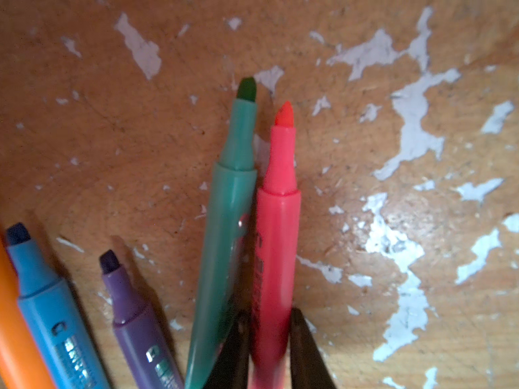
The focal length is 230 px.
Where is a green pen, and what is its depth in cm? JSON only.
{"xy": [235, 173], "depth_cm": 7.1}
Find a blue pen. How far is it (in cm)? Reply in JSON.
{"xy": [45, 302], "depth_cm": 9.1}
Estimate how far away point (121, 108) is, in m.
0.082
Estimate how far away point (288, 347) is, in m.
0.090
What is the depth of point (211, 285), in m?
0.082
